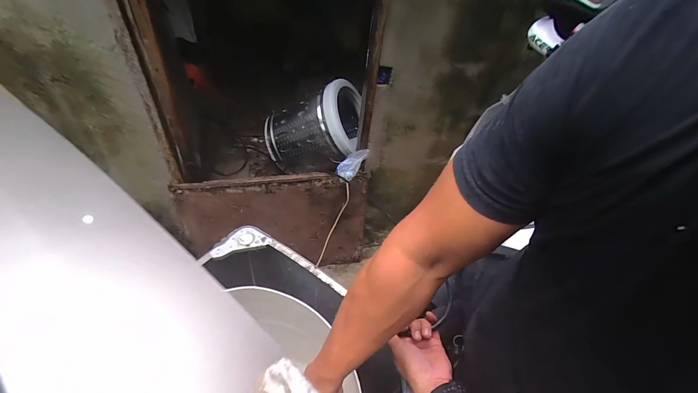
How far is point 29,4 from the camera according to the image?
75.4cm

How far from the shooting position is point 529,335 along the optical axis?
0.387 meters

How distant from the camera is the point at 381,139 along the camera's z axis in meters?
1.315

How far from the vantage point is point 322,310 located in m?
0.769

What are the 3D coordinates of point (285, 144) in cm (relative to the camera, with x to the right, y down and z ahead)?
(-33.6, -27.7, 158.3)

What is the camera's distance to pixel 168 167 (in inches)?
45.96

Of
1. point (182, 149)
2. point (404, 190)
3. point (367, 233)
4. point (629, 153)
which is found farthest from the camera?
point (367, 233)

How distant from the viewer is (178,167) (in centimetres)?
118.1

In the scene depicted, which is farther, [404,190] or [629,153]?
[404,190]

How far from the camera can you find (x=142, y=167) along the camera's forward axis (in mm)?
1161

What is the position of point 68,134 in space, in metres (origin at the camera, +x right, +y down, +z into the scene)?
(-0.951, -0.210, 1.009)

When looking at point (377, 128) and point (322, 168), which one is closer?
point (377, 128)

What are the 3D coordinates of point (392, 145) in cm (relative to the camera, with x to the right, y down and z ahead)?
(19.7, -23.0, 135.4)

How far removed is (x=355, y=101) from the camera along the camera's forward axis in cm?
171.0

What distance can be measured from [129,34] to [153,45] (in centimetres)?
9.2

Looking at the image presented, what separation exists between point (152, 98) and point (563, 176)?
3.762 ft

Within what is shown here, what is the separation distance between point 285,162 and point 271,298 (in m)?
1.079

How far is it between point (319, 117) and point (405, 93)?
0.485 m

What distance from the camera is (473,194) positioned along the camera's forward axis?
0.277m

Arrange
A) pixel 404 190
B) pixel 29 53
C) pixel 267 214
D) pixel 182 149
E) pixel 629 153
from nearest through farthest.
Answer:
1. pixel 629 153
2. pixel 29 53
3. pixel 182 149
4. pixel 267 214
5. pixel 404 190

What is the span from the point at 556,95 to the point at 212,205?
4.287ft

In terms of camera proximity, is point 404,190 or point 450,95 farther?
point 404,190

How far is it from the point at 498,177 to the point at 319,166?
1.436 meters
